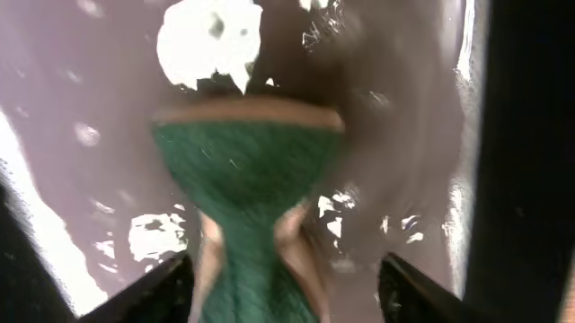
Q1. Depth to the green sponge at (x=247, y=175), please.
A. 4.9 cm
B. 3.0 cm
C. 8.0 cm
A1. C

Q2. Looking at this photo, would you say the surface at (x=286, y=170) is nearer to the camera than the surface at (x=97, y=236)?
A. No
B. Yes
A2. B

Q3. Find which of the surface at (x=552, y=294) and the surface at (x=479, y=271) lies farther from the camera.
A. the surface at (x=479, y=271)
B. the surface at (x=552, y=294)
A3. A

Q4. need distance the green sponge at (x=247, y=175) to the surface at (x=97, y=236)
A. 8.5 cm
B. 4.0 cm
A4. A

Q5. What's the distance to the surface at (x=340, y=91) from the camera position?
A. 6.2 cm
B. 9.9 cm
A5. B

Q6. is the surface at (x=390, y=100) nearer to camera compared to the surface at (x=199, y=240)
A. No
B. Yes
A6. B

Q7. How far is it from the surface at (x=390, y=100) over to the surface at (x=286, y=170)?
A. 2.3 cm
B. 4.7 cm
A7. B

